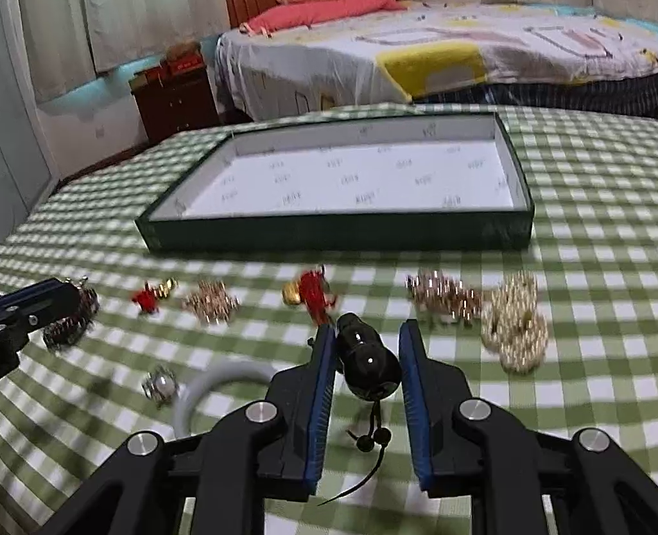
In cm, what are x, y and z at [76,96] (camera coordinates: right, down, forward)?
(-167.9, -106.0, 200.2)

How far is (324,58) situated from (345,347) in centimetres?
78.7

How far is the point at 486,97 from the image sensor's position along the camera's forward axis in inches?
25.80

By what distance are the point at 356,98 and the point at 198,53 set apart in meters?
1.798

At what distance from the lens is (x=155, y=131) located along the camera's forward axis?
2047mm

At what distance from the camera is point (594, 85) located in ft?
2.441

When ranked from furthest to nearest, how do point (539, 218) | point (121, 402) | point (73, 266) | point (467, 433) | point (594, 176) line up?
point (73, 266) → point (594, 176) → point (539, 218) → point (121, 402) → point (467, 433)

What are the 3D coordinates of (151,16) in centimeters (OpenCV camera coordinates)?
(-114.0, -150.7, 188.6)

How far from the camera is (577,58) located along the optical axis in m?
0.713

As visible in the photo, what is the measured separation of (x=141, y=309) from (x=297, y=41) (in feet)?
3.486

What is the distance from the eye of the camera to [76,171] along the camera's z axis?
2.255 meters

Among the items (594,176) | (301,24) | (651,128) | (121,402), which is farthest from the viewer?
(301,24)

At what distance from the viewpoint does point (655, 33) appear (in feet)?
2.964

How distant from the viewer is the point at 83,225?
1.448 feet

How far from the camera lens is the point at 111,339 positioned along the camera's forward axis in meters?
0.262

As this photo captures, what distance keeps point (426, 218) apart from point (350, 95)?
53.2 centimetres

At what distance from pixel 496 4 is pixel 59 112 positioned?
277.8 cm

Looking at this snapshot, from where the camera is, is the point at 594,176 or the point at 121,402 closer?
the point at 121,402

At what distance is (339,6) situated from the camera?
190.1 centimetres

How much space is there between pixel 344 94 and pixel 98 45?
2059mm

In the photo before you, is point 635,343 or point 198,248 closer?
point 635,343

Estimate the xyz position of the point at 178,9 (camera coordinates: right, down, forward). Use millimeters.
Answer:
(-981, -1560, 1929)

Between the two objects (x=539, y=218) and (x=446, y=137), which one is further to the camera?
(x=446, y=137)
